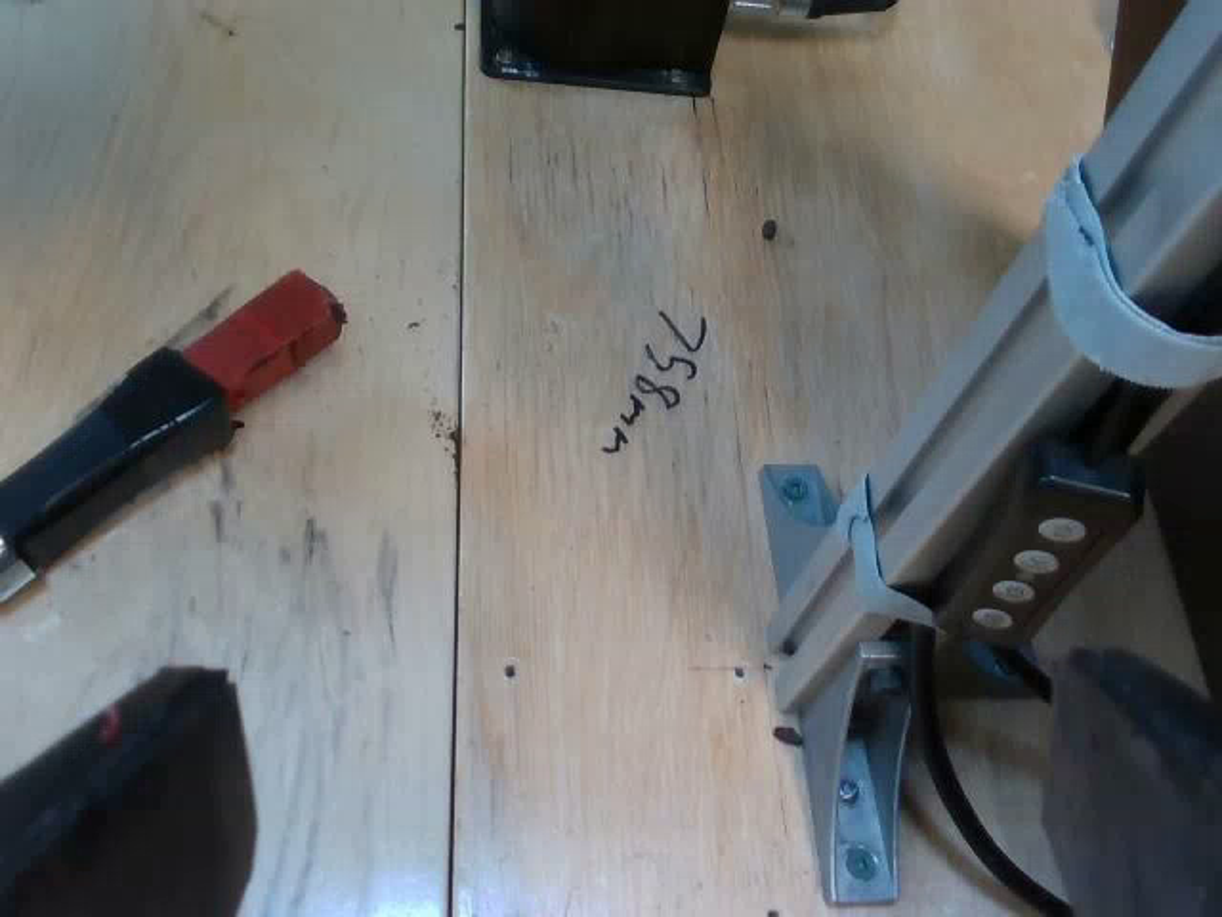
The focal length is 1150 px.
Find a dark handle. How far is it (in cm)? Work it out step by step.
Position in the image: (163, 419)
Edges: (82, 419), (134, 497)
Size in pixels = sqrt((134 - 82)**2 + (497 - 419)**2) = 94 px
Real size ~ 2.6 cm
Distance = focal length * real size / size in pixels = 1150 * 2.6 / 94 = 31.8 cm
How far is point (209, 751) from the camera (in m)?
0.108
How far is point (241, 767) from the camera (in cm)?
11.8
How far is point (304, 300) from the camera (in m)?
0.365
